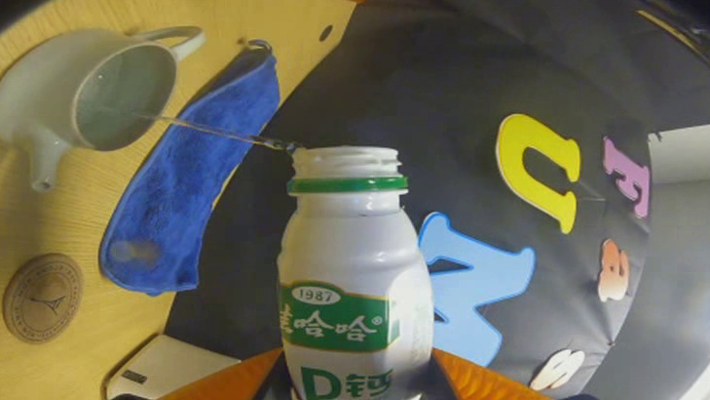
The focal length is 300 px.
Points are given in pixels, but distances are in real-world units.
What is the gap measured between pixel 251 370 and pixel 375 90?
1.958 feet

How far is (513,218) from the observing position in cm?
55.8

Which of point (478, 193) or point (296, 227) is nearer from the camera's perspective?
point (296, 227)

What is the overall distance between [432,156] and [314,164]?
50.0cm

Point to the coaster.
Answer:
(42,297)

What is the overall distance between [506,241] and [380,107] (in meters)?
0.399

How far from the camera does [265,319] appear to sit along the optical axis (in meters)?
0.469

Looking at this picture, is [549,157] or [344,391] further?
[549,157]

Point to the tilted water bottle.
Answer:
(354, 301)

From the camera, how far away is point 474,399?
0.074 meters

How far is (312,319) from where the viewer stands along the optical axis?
0.293 ft

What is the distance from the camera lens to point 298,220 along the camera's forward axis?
0.101 meters

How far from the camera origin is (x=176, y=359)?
0.323 meters

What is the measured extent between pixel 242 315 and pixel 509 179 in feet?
2.010

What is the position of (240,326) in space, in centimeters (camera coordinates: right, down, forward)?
(-20.8, 25.1, 45.6)

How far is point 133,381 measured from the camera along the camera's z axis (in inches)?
8.68

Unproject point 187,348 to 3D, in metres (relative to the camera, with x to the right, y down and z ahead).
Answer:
(-0.285, 0.270, 0.374)

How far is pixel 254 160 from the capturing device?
515 mm

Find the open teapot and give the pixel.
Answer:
(87,102)

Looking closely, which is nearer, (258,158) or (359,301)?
(359,301)
